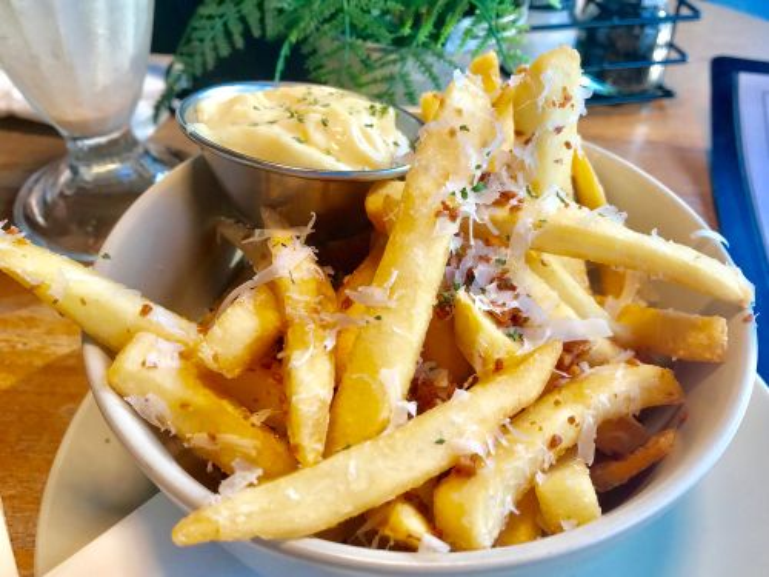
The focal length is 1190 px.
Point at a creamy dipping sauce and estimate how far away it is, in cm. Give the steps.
Location: (305, 128)
Opposite edges: (197, 116), (408, 140)
Apparent size = √((408 - 197)² + (140 - 116)²) = 212 px
Physical size ≈ 6.3 cm
Distance = focal length × physical size / apparent size = 1190 × 6.3 / 212 = 35.4 cm
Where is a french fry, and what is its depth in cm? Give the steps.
Location: (372, 463)
Opposite edges: (179, 543), (557, 356)
Apparent size = √((557 - 179)² + (543 - 356)²) = 422 px
Physical size ≈ 9.1 cm
Distance = focal length × physical size / apparent size = 1190 × 9.1 / 422 = 25.7 cm
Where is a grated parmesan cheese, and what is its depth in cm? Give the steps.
Location: (586, 440)
Opposite edges: (585, 463), (589, 414)
Apparent size = √((589 - 585)² + (463 - 414)²) = 49 px
Physical size ≈ 1.2 cm
Distance = focal length × physical size / apparent size = 1190 × 1.2 / 49 = 29.1 cm
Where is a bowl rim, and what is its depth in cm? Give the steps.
Location: (277, 166)
Opposite edges: (176, 114), (409, 166)
Apparent size = √((409 - 176)² + (166 - 114)²) = 239 px
Physical size ≈ 7.5 cm
Distance = focal length × physical size / apparent size = 1190 × 7.5 / 239 = 37.3 cm
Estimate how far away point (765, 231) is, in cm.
43.7
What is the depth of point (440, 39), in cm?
46.6
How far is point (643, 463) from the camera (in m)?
0.30
